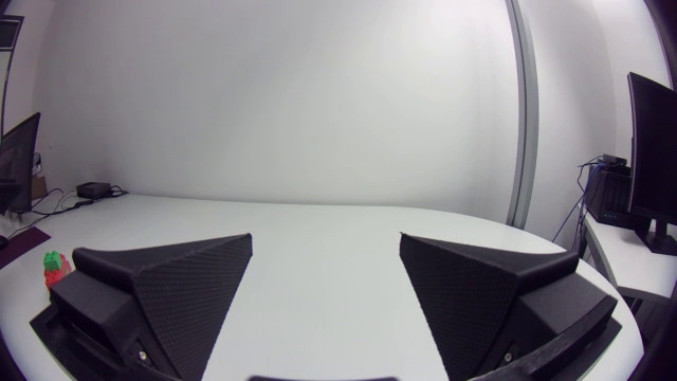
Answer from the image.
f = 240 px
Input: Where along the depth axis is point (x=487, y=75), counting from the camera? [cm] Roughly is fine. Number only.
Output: 69
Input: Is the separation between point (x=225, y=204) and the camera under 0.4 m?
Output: nope
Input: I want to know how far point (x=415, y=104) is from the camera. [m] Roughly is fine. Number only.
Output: 0.73
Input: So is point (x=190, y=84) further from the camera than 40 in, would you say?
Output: nope
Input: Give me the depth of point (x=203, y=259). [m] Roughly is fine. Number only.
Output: 0.07
